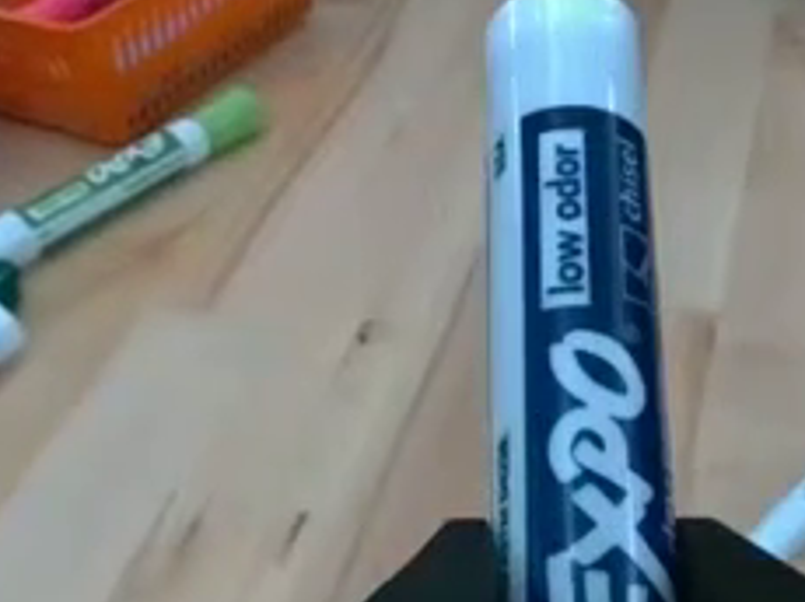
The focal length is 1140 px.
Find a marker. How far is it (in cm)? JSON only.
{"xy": [579, 407], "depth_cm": 10.1}
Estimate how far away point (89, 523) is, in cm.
29.4
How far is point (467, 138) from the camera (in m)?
0.421
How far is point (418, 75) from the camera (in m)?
0.461
